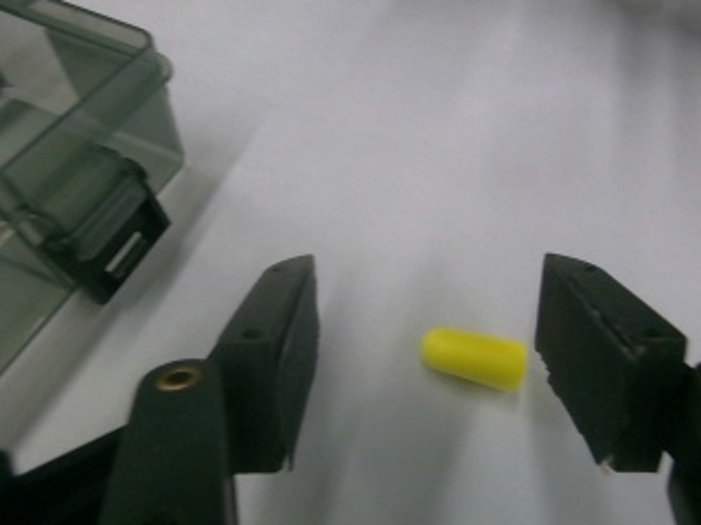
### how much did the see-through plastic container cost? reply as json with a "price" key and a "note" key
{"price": null, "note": "can't tell the price from a photo"}

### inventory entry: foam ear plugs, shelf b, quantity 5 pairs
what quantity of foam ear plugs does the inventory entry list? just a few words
5 pairs

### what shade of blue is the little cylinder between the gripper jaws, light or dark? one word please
yellow

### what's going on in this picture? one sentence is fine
a small yellow cylinder lies on a white surface between two dark gripper jaws, with part of a see-through plastic container at the upper left.

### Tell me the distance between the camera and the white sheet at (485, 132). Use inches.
6.6 in.

